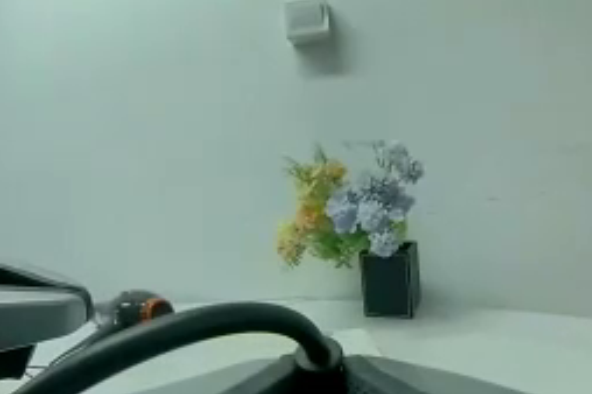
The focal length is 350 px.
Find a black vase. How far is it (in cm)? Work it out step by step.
Pixel: (390, 278)
Edge pixels: (361, 283), (417, 279)
Size in the image = √((417 - 361)² + (283 - 279)²) = 56 px
Actual size ≈ 9.8 cm
Depth = focal length · actual size / size in the image = 350 · 9.8 / 56 = 61.3 cm
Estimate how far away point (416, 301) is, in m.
0.61
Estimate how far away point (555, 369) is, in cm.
36.4
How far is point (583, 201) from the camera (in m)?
0.65
